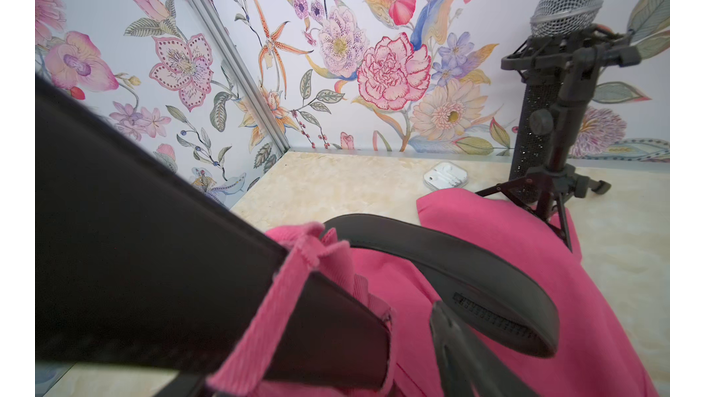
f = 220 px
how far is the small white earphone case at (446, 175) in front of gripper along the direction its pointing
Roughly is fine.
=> About 294 mm along the axis.
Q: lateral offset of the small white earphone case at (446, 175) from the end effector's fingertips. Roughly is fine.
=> 172 mm right, roughly.
